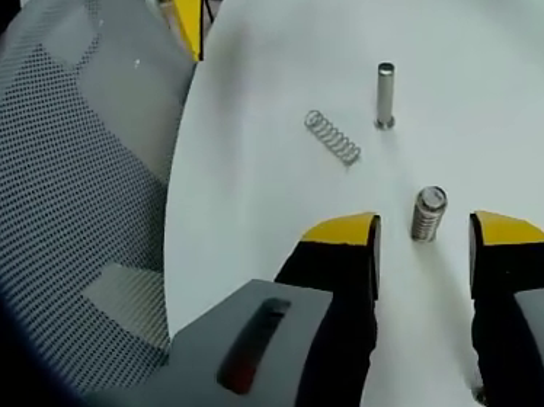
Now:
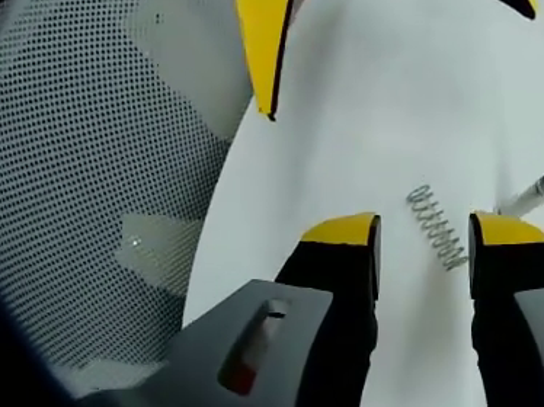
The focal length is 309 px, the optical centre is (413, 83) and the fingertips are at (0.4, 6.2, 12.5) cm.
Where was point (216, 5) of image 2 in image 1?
[145, 48]
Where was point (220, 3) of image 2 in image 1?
[149, 45]
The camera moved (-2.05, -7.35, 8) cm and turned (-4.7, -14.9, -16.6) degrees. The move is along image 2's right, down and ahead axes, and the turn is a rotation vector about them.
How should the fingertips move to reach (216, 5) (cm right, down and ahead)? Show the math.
Same point in image 1: (145, 48)
Lens distortion: too large to triangulate
Depth ≈ 18.7 cm
Right of the camera ≈ -14.4 cm
Down from the camera ≈ -5.7 cm
From the fingertips = (right, down, depth) - fingertips = (-14.4, -5.7, 18.7) - (0.4, 6.2, 12.5) = (-14.8, -11.9, 6.2) cm
Between the fingers? no
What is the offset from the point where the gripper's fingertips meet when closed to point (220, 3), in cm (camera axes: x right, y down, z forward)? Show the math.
Same point in image 1: (149, 45)
Lens distortion: too large to triangulate
Depth ≈ 19.0 cm
Right of the camera ≈ -14.2 cm
Down from the camera ≈ -5.9 cm
From the fingertips = (right, down, depth) - fingertips = (-14.2, -5.9, 19.0) - (0.4, 6.2, 12.5) = (-14.6, -12.1, 6.5) cm
Between the fingers? no
